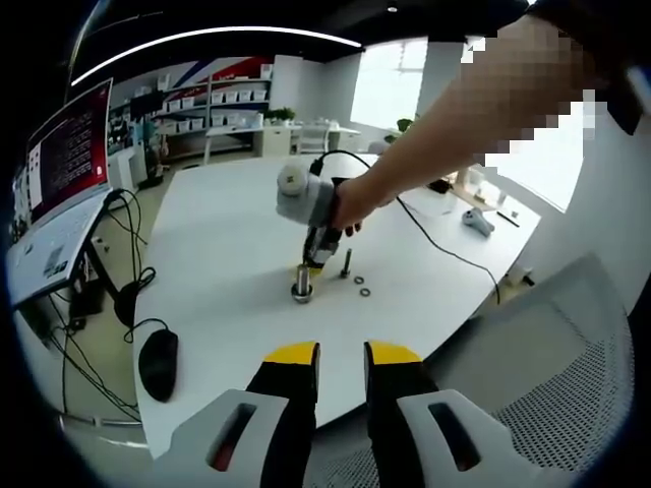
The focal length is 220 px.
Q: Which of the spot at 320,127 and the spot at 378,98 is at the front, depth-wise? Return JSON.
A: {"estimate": "spot at 320,127"}
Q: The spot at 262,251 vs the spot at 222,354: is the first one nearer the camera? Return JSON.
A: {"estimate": false}
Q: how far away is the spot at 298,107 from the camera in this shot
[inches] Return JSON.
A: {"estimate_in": 184.8}
